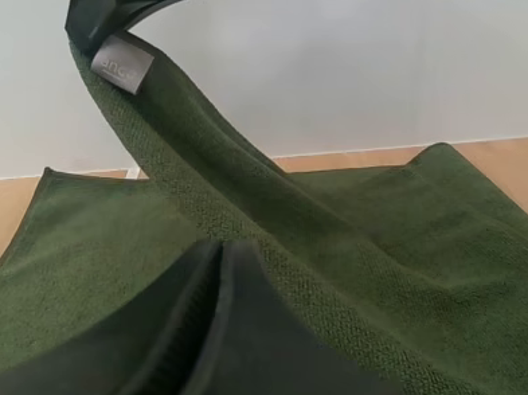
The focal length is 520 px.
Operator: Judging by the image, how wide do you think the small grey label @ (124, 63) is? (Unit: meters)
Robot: 0.027
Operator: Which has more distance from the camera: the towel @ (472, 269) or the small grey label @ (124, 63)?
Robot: towel
